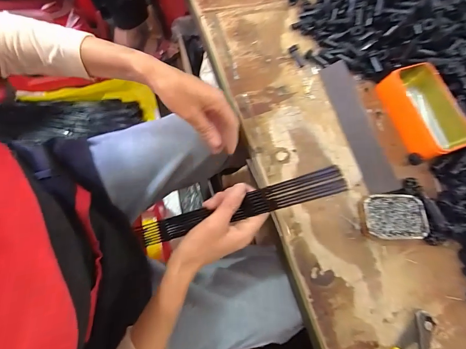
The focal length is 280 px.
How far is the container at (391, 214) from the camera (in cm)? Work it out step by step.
Endpoints: (361, 217), (427, 217)
Physical size ≈ 9.4 cm
Apparent size = 427 - 361 = 66 px
Distance = focal length × physical size / apparent size = 280 × 9.4 / 66 = 39.9 cm
